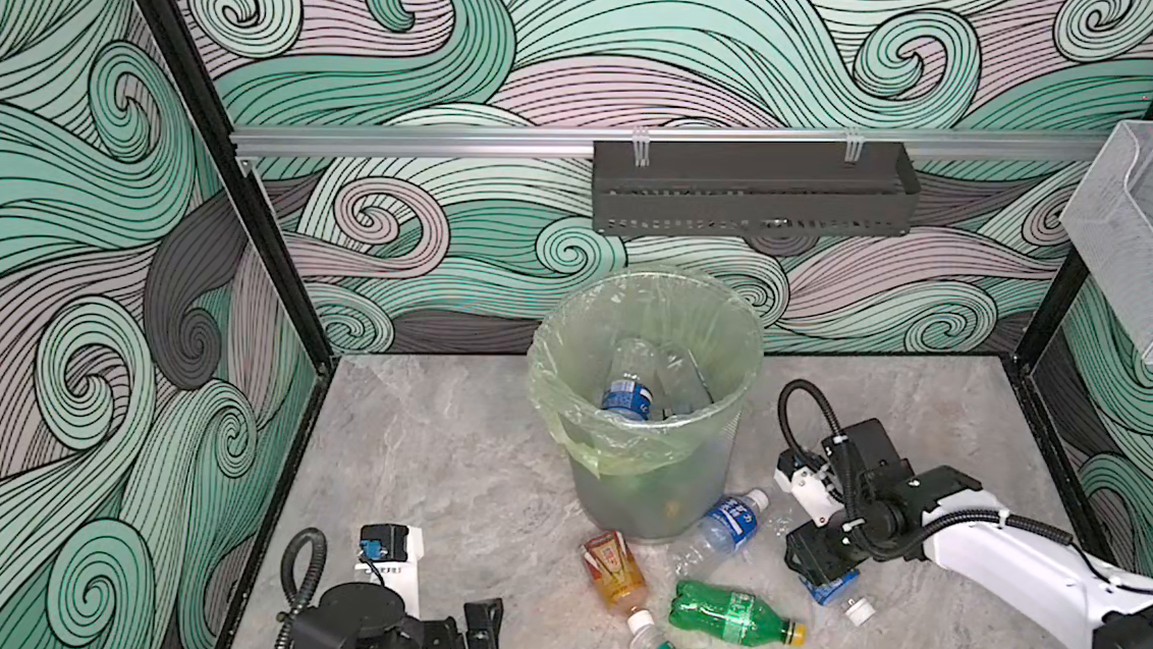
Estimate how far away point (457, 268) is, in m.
1.150
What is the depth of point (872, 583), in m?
0.970
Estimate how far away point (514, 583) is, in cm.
97.5
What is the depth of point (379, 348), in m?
1.263
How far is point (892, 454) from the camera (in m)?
0.723
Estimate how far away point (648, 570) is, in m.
0.982
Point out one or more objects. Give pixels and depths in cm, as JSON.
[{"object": "orange juice bottle", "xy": [620, 579], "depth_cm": 91.3}]
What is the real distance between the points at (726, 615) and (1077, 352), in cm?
71.3
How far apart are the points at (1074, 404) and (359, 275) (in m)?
1.136
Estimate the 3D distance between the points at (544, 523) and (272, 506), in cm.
42.5
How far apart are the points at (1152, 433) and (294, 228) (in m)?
1.231
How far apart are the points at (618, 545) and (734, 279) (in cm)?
47.2
